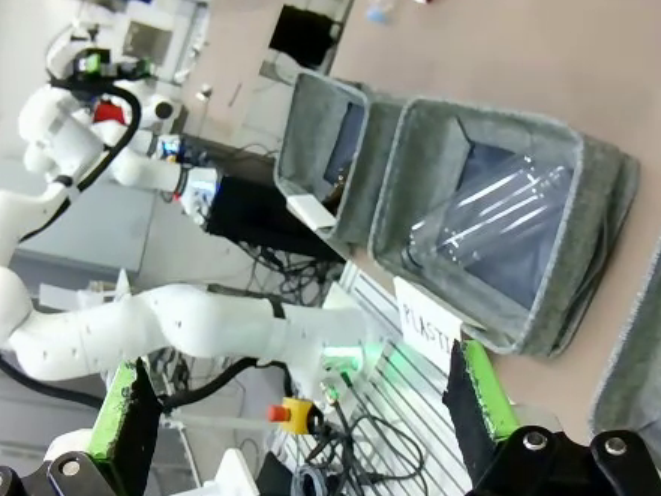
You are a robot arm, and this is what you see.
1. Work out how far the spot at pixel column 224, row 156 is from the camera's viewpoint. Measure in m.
2.12 meters
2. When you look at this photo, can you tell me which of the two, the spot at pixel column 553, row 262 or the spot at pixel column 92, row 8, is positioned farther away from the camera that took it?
The spot at pixel column 92, row 8
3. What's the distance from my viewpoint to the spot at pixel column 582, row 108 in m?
0.55 meters
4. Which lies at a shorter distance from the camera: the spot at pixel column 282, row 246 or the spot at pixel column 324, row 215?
The spot at pixel column 324, row 215
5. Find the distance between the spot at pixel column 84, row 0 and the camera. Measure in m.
4.70 meters
